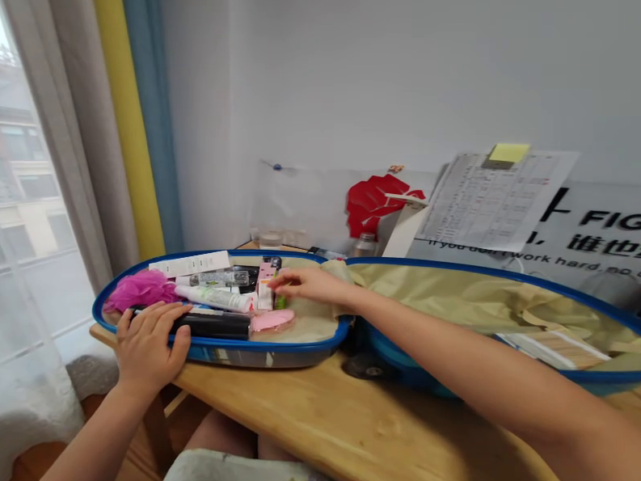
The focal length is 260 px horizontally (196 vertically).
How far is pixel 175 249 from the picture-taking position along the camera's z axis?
0.797 meters

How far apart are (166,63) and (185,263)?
0.672 m

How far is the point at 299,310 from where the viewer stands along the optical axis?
1.463ft

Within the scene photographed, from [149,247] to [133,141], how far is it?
0.390 metres

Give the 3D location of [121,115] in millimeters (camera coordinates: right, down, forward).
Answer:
(-436, -371, 466)

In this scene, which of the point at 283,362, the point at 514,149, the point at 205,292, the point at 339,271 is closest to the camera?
the point at 283,362

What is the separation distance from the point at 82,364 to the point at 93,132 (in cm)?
108.7

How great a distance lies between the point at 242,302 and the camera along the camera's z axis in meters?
0.415

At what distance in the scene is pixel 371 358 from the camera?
0.393m

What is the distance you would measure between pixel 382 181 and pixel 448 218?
213mm

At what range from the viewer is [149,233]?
66.0 cm

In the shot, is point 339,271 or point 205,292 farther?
point 339,271

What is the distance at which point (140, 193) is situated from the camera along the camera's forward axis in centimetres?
58.3

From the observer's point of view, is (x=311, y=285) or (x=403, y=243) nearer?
(x=311, y=285)

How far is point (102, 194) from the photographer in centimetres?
51.5

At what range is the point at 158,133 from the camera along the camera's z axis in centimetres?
58.2

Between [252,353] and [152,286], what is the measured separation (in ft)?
0.730

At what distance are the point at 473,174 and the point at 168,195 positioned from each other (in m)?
0.813

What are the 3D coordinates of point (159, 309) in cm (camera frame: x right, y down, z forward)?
(-21.7, 12.7, 31.5)

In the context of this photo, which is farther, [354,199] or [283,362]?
[354,199]

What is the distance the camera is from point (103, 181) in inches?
19.74

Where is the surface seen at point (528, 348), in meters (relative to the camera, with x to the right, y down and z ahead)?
(0.307, 0.219, 0.493)

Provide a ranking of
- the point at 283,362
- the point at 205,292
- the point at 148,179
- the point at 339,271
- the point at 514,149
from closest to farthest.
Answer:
the point at 283,362
the point at 205,292
the point at 339,271
the point at 148,179
the point at 514,149
